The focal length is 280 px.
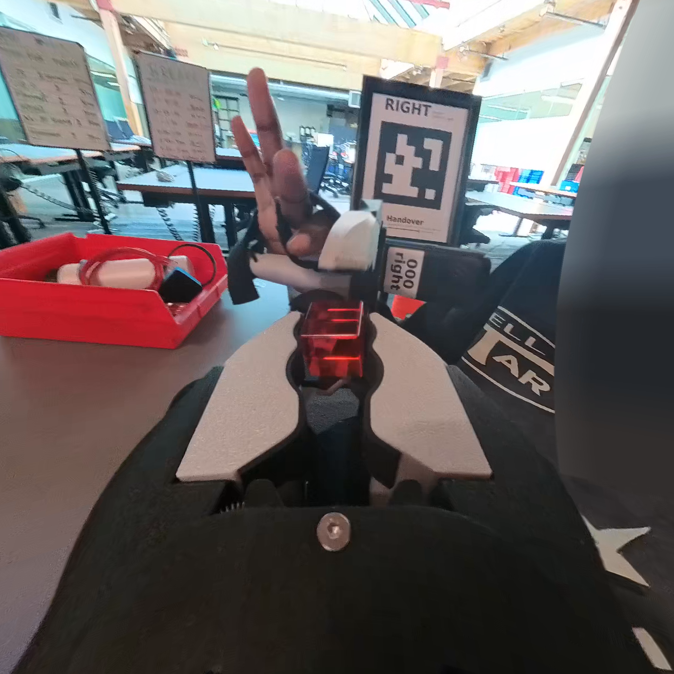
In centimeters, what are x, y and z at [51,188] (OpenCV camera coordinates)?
(-426.2, -221.9, 422.0)

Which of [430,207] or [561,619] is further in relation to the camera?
[430,207]

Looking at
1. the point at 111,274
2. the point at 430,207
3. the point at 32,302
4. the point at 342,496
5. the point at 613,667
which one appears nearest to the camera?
the point at 613,667

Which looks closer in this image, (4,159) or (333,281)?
(333,281)

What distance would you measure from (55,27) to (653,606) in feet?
28.20

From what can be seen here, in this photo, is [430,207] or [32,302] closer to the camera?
[32,302]

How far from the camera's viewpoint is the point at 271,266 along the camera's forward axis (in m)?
0.20

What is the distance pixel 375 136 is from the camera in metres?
0.57

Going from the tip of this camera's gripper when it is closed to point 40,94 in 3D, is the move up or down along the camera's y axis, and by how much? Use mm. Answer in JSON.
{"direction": "up", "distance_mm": 844}

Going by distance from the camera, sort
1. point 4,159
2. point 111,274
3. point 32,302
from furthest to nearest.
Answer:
point 4,159 → point 111,274 → point 32,302

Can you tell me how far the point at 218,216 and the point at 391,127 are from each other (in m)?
4.04

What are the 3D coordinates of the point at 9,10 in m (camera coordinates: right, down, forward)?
(-4.975, -4.970, 4.298)

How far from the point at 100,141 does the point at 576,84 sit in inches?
241.11

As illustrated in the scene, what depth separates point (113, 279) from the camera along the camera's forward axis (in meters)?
0.46

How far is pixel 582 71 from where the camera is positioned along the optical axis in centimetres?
405.3

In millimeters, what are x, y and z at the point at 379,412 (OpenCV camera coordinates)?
(12, 20, 77)

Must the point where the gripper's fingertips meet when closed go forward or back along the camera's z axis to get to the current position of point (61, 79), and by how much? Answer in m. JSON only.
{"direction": "forward", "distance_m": 0.861}

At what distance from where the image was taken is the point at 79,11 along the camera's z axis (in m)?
4.84

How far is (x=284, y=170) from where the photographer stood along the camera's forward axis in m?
0.18

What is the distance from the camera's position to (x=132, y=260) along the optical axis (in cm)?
48.2

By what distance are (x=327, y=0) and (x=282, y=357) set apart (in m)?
7.02

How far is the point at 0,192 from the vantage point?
7.585 feet

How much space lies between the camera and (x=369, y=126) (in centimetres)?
56.3

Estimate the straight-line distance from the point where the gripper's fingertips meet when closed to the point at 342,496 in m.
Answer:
0.22

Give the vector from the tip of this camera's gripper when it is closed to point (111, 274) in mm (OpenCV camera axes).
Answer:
(-368, -92, 317)

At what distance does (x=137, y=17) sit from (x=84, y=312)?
7278mm

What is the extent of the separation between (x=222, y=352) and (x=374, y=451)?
15.84 inches
